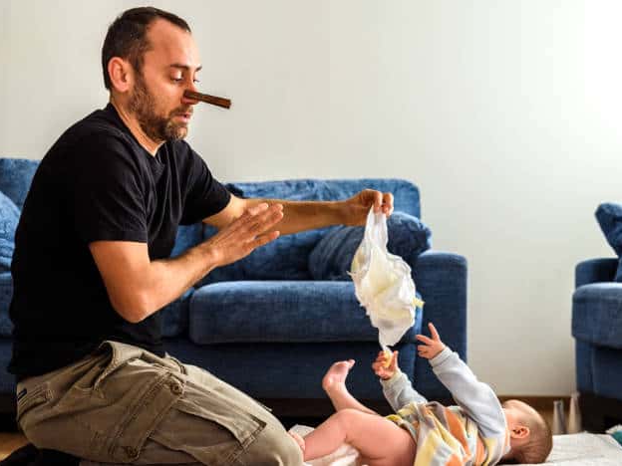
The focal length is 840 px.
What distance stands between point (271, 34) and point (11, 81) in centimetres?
131

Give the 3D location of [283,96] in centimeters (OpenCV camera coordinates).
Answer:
(-13, -67, 411)

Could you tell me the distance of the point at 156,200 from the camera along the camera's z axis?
180 cm

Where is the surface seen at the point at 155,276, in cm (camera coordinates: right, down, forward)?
(-29, 8, 156)

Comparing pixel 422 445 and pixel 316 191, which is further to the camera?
pixel 316 191

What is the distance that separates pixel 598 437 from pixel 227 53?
2.51 metres

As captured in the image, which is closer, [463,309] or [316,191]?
[463,309]

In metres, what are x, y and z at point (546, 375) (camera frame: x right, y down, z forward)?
(1.12, 0.68, 3.98)

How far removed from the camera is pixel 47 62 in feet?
13.5

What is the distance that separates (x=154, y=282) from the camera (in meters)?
1.55

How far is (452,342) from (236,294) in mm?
782

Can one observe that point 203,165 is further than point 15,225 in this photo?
No

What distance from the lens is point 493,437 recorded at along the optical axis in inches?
84.6

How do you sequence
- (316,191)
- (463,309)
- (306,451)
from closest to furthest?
(306,451), (463,309), (316,191)

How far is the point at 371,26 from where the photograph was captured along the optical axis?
162 inches

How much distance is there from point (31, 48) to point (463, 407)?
2972 mm

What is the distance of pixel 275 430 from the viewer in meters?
1.58

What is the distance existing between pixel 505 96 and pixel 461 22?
42 centimetres

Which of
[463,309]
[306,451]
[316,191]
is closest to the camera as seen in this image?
[306,451]

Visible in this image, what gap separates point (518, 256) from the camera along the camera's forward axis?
402 cm

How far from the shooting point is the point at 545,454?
2.30 m

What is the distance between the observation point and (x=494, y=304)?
4.01 m

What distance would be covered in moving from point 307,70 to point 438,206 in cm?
93
